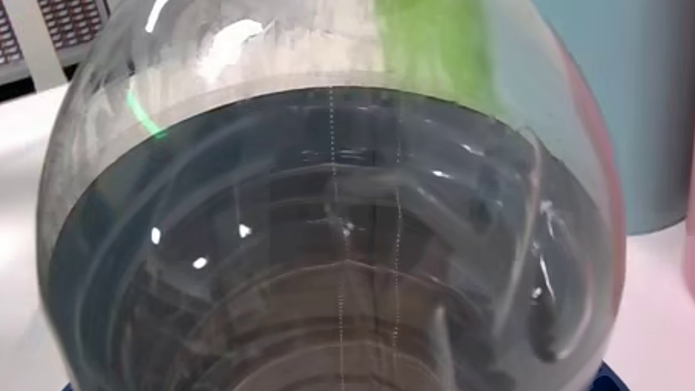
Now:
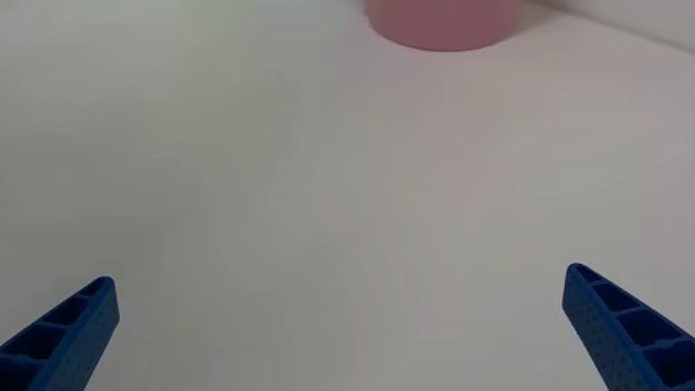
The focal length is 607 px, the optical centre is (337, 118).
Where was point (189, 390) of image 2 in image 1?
out of view
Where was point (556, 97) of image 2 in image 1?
out of view
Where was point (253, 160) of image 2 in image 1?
out of view
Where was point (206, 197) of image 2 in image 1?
out of view
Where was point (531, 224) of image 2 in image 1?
out of view
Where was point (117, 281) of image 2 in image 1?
out of view
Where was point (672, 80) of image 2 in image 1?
out of view
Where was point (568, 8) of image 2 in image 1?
out of view
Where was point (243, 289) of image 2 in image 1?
out of view
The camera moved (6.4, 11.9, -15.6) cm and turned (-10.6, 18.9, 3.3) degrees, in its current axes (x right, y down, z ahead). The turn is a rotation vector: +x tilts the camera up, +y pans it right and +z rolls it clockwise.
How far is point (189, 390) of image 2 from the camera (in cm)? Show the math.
Match in image 1: out of view, so can't triangulate
Estimated depth ≈ 29.9 cm
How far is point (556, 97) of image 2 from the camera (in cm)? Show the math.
Match in image 1: out of view, so can't triangulate
Estimated depth ≈ 47.9 cm
